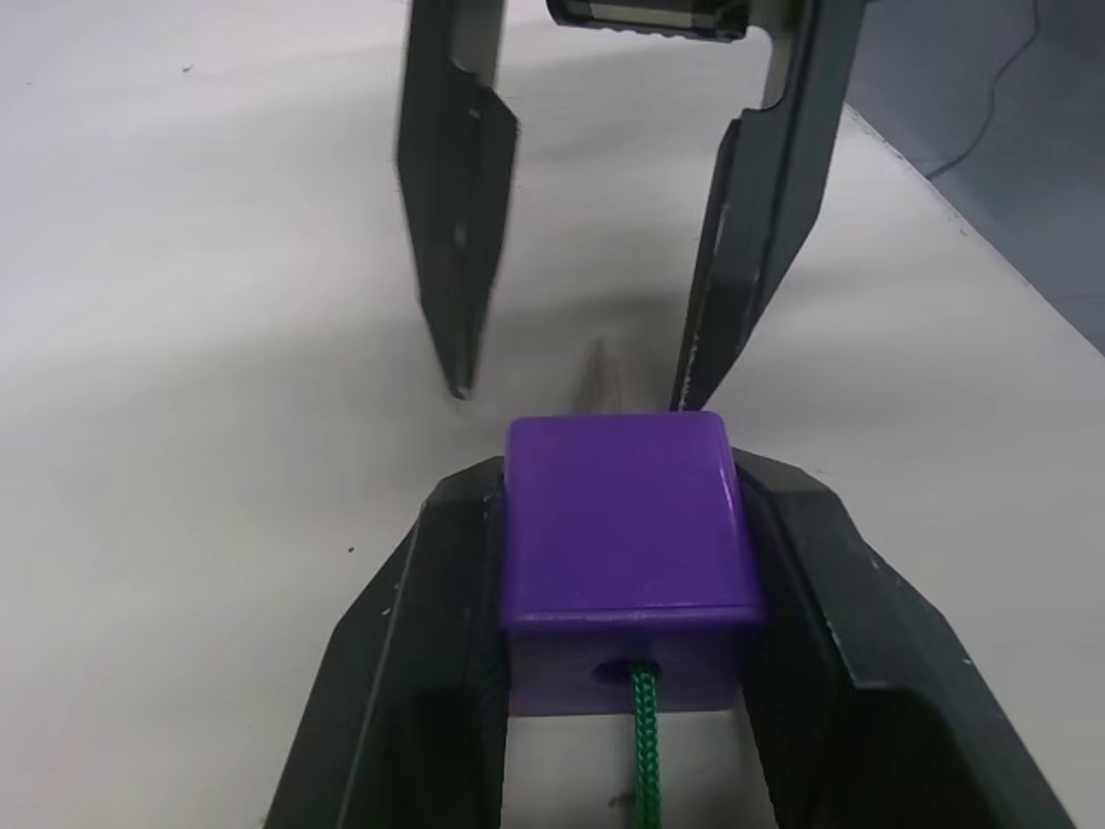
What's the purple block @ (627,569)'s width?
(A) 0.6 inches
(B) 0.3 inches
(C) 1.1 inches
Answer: C
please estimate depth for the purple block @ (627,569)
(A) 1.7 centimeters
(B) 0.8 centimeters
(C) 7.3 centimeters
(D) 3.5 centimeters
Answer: C
